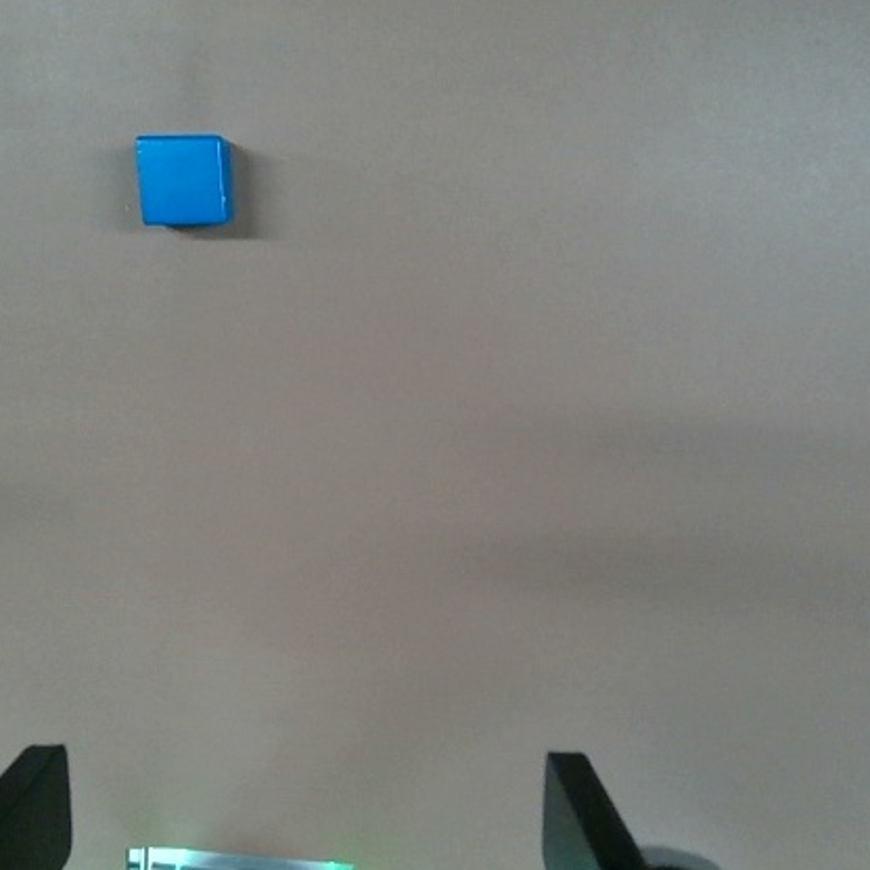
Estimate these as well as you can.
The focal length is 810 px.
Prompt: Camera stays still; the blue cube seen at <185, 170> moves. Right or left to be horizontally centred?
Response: right

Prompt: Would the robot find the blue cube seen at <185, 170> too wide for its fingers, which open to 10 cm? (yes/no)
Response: No.

